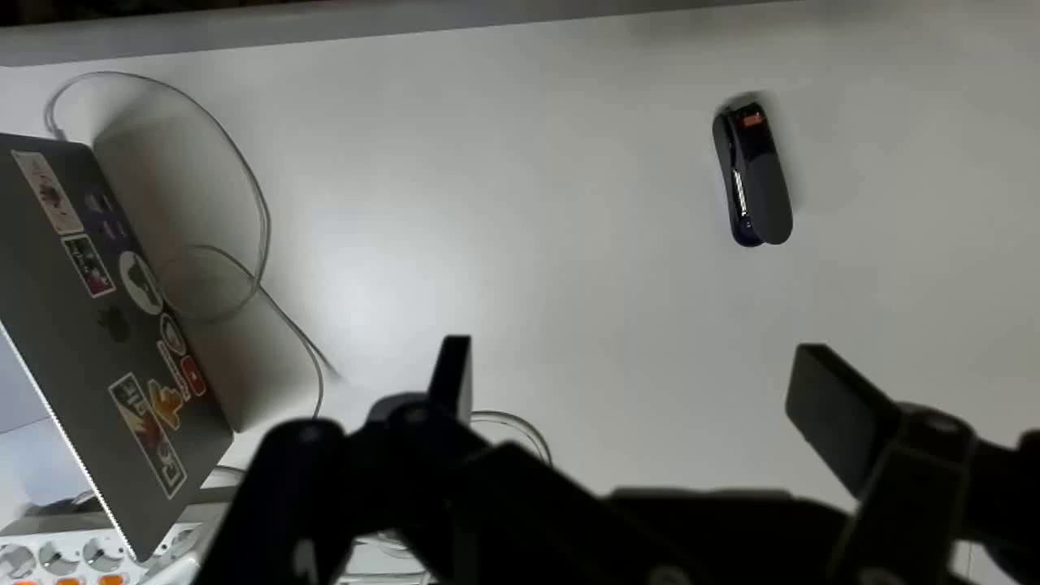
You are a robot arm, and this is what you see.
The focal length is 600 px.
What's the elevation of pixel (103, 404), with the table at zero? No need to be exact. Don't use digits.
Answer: Seven inches.
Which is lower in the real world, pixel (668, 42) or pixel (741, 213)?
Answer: Pixel (668, 42).
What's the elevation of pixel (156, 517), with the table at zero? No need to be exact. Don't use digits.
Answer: Seven inches.
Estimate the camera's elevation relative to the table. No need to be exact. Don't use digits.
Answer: Twenty-two inches.
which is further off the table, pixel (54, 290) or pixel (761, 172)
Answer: Pixel (54, 290).
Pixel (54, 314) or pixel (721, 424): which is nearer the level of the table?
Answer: Pixel (721, 424).
